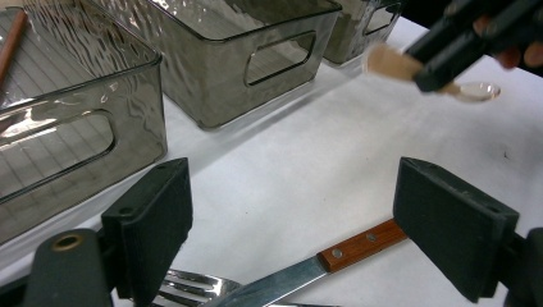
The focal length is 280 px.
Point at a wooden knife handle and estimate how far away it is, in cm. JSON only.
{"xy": [351, 251], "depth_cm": 16.3}
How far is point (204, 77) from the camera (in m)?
0.186
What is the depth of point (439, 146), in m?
0.268
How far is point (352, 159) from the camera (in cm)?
23.3
